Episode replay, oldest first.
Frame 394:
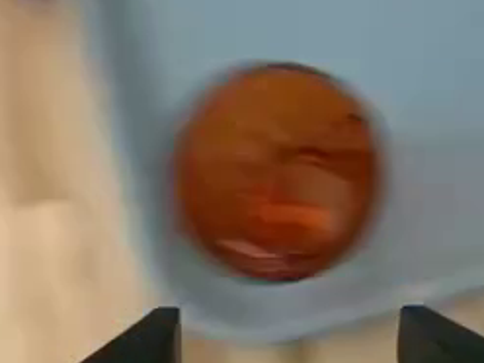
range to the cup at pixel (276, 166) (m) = 0.27
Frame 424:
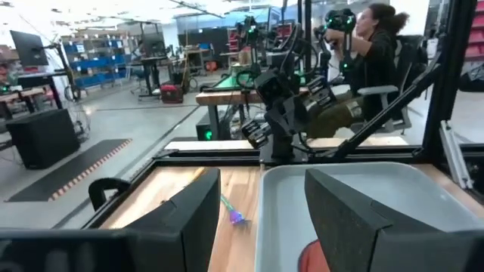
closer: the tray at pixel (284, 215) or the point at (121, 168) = tray at pixel (284, 215)
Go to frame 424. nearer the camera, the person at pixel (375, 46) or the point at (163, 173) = point at (163, 173)
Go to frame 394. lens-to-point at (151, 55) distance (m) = 0.40
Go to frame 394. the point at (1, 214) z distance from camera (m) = 0.41
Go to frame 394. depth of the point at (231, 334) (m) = 0.35
